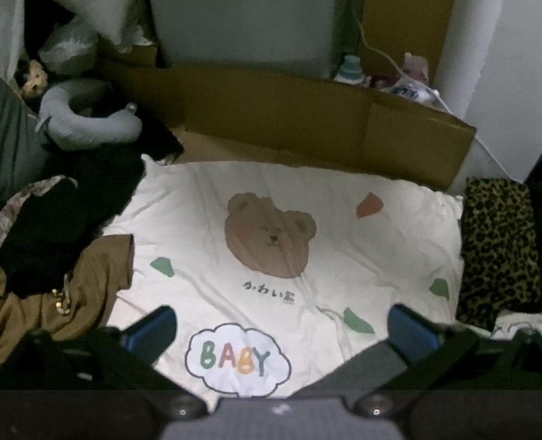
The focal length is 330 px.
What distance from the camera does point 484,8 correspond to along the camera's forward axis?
44.9 cm

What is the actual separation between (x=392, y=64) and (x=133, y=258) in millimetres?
742

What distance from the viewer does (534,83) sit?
0.454 m

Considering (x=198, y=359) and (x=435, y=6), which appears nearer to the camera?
(x=198, y=359)

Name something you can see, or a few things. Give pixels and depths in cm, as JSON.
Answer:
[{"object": "bear-print sheet", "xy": [329, 256], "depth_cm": 61.6}]

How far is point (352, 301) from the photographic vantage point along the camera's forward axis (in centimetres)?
56.0

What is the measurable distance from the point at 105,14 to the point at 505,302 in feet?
3.542

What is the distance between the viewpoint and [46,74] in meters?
0.664

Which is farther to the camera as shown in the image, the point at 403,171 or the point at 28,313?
the point at 403,171

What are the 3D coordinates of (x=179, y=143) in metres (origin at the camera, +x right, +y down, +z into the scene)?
(-0.252, -0.213, 0.860)

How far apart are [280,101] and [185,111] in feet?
0.925

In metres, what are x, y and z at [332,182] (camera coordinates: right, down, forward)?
(0.141, -0.087, 0.734)

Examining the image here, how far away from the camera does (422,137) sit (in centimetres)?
63.2

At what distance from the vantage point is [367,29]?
0.769 meters

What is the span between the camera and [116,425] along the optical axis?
48 millimetres

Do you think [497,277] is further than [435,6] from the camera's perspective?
No

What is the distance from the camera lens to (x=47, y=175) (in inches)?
25.30

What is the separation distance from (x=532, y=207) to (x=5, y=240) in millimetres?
1207
